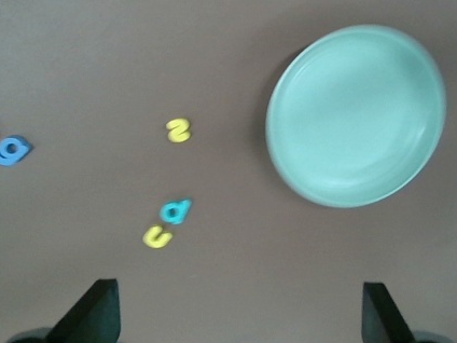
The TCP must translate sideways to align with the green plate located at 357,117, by one hundred ten millimetres right.
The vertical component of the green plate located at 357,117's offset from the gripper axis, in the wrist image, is forty-nine millimetres up.
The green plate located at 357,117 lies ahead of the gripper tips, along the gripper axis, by three hundred thirteen millimetres.
